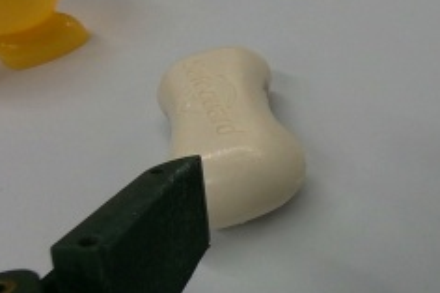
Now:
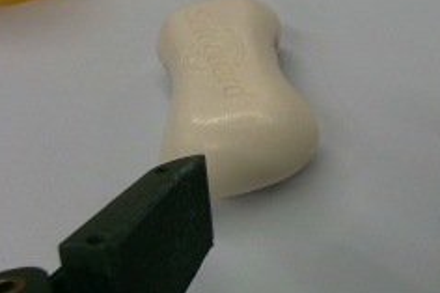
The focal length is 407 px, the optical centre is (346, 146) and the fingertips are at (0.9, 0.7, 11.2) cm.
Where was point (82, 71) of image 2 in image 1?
[89, 124]
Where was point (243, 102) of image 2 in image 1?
[234, 139]
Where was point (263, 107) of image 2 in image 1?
[253, 142]
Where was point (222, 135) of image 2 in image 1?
[215, 169]
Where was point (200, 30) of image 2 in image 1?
[196, 78]
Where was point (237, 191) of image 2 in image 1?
[231, 221]
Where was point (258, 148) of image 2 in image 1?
[249, 179]
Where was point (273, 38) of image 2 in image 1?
[263, 82]
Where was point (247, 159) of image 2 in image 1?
[238, 190]
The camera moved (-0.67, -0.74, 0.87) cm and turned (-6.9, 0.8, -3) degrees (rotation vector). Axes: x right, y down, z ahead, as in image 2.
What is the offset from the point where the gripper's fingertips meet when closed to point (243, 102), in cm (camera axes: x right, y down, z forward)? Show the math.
Match in image 1: (234, 139)
Lens distortion: small
Corrected for the turn = (234, 139) rotated by (6.9, -0.8, 3) degrees = (228, 83)
Parallax in y = 83 - 102 = -19 px
Pixels from centre = 83 - 146 = -63 px
Depth = (focal length × move down - pixels from centre × move ahead) / parallax = (407 × (-0.74) - (-63) × 0.87) / (-19) = (-301.18 - (-54.81)) / (-19) = -246.37 / (-19) = 13.0 cm
Right of the camera = (x - centre x) × depth / focal length = (243 - 346) × 13.0 / 407 = -3.3 cm
Down from the camera = (y - centre y) × depth / focal length = (102 - 146) × 13.0 / 407 = -1.4 cm
Offset = (right, down, depth) - fingertips = (-3.3, -1.4, 13.0) - (0.9, 0.7, 11.2) = (-4.2, -2.1, 1.8) cm
Would closing now pinch that exact spot? no
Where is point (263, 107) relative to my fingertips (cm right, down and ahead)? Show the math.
Match in image 1: (253, 142)
Lens distortion: small
Corrected for the turn = (253, 142) rotated by (6.9, -0.8, 3) degrees = (248, 88)
Parallax in y = 88 - 107 = -19 px
Pixels from centre = 88 - 146 = -58 px
Depth = (focal length × move down - pixels from centre × move ahead) / parallax = (407 × (-0.74) - (-58) × 0.87) / (-19) = (-301.18 - (-50.46)) / (-19) = -250.72 / (-19) = 13.2 cm
Right of the camera = (x - centre x) × depth / focal length = (263 - 346) × 13.2 / 407 = -2.7 cm
Down from the camera = (y - centre y) × depth / focal length = (107 - 146) × 13.2 / 407 = -1.3 cm
Offset = (right, down, depth) - fingertips = (-2.7, -1.3, 13.2) - (0.9, 0.7, 11.2) = (-3.6, -2.0, 2.0) cm
Would closing now pinch that exact spot? no
